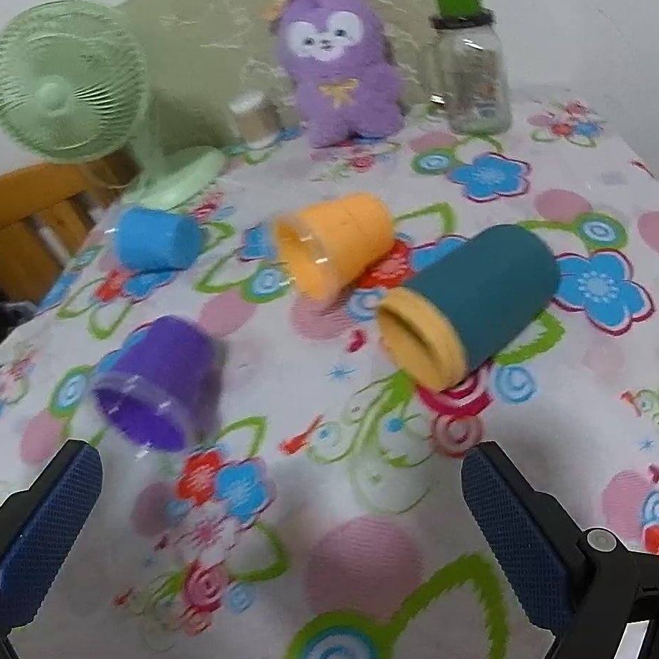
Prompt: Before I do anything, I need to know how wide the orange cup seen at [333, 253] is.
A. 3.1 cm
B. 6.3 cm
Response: B

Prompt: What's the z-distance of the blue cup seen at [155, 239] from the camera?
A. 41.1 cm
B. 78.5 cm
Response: A

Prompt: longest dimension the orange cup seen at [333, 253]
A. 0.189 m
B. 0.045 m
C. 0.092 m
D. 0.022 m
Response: C

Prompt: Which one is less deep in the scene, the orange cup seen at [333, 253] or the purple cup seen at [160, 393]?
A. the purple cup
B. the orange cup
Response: A

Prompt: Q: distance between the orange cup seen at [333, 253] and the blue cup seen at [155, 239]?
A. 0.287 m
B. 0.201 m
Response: B

